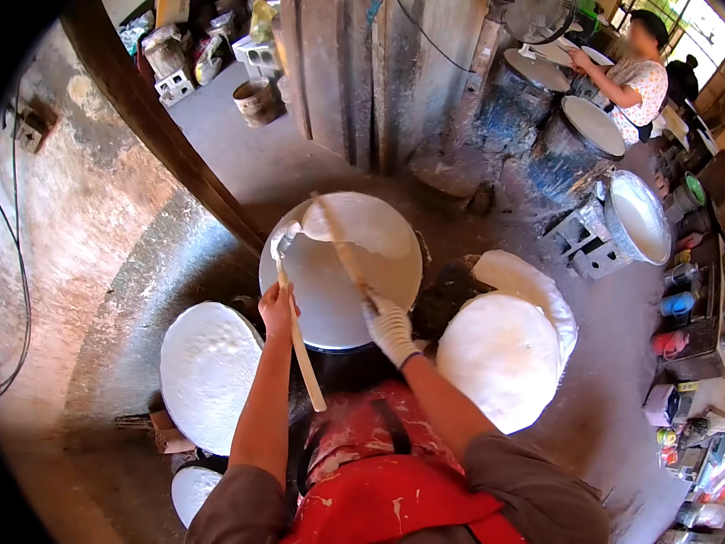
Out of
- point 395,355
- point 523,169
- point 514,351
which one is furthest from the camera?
point 523,169

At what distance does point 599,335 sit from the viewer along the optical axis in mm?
1222

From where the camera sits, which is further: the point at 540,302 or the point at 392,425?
the point at 540,302

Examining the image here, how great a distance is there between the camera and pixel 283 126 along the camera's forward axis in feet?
6.29

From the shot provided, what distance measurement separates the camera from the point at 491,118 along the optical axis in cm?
129.3

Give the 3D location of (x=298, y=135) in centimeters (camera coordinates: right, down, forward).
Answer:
(-49.3, -101.3, 186.0)

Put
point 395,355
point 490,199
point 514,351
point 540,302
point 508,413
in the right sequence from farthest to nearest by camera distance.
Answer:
point 490,199 → point 540,302 → point 514,351 → point 508,413 → point 395,355

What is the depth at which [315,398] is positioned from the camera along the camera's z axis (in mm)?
397

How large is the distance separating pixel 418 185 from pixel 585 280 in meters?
1.24

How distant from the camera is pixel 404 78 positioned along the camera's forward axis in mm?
952

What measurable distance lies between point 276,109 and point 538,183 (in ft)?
6.30

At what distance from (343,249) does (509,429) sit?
2.229 feet

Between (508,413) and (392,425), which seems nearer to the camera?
(392,425)

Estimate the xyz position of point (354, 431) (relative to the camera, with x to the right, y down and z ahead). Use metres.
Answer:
(-0.022, 0.301, 0.464)

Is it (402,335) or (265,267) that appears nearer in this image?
(402,335)

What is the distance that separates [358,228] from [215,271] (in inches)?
20.85

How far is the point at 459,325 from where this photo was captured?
0.67 metres

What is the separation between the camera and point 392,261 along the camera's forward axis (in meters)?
0.63

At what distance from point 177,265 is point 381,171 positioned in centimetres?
132.5

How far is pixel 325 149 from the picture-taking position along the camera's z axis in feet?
5.71

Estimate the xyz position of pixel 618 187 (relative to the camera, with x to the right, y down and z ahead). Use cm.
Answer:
(135.7, -48.4, 96.3)

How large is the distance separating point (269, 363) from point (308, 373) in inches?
2.61

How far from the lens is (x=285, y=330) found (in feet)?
1.47
